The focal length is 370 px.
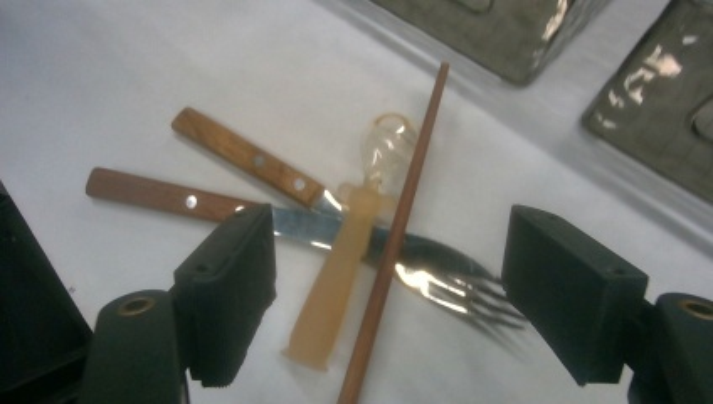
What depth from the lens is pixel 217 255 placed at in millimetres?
74

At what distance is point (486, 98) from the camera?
0.679 ft

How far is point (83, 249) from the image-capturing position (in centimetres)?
18.2

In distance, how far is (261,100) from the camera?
0.216m

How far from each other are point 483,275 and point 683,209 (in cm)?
10.5

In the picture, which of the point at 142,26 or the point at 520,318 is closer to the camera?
the point at 520,318

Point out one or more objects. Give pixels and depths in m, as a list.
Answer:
- translucent spoon (332,295): 0.153 m
- wood-handled fork (461,293): 0.160 m
- wood-handled knife (158,196): 0.180 m

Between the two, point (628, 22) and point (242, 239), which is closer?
point (242, 239)

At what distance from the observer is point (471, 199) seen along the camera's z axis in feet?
0.596

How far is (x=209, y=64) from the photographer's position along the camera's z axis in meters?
0.230

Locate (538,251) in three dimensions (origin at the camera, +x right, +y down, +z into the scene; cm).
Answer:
(4.2, 1.2, 8.5)

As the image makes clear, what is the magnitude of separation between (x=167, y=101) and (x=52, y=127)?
2.69 inches

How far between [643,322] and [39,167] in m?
0.271

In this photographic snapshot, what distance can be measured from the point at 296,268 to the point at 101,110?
0.525ft

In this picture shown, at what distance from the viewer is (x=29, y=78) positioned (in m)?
0.233

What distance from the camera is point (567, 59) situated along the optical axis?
214 millimetres

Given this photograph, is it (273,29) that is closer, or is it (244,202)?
(244,202)

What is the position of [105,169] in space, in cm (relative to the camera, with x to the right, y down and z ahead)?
(-13.0, -1.7, 18.8)
